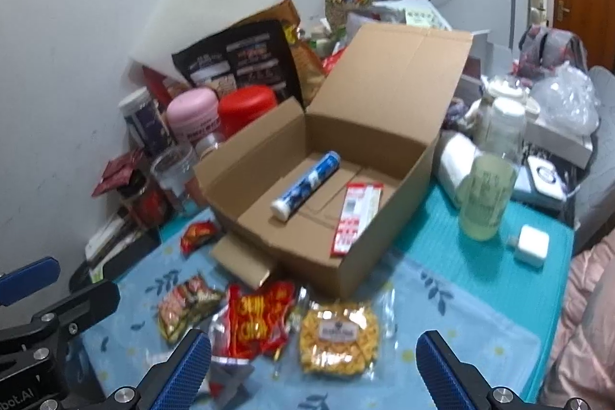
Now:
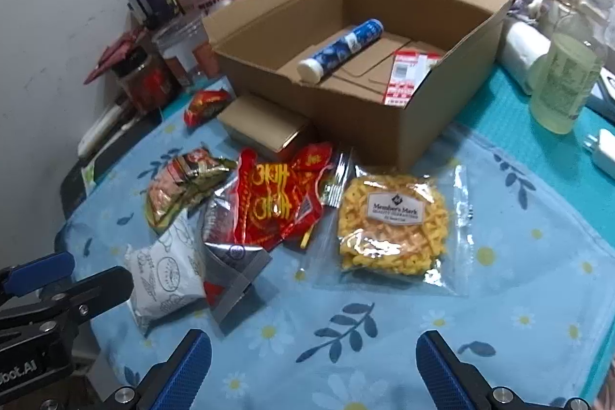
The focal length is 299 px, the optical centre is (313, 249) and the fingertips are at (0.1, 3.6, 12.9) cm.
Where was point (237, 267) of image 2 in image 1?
[232, 373]
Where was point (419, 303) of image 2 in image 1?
[358, 392]
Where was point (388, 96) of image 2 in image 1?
[338, 233]
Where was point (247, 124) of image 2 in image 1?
[232, 262]
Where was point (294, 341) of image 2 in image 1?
out of view
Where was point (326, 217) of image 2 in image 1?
[291, 338]
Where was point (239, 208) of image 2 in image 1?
[230, 330]
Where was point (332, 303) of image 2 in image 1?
[298, 395]
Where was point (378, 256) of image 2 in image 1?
[326, 364]
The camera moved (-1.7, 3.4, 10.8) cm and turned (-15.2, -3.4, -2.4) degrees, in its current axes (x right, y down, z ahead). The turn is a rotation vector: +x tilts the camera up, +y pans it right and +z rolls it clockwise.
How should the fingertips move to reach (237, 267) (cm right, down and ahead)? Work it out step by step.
Same point in image 1: (232, 373)
Lens distortion: too large to triangulate
Depth ≈ 20.0 cm
Right of the camera ≈ -5.3 cm
Down from the camera ≈ 1.3 cm
Offset = (right, down, depth) - fingertips = (-5.3, 1.3, 20.0) - (0.1, 3.6, 12.9) = (-5.4, -2.3, 7.1) cm
Between the fingers? no
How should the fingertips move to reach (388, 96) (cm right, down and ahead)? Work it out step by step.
Same point in image 1: (338, 233)
Lens distortion: too large to triangulate
Depth ≈ 27.3 cm
Right of the camera ≈ 7.7 cm
Down from the camera ≈ -15.7 cm
Offset = (right, down, depth) - fingertips = (7.7, -15.7, 27.3) - (0.1, 3.6, 12.9) = (7.6, -19.3, 14.4) cm
Between the fingers? no
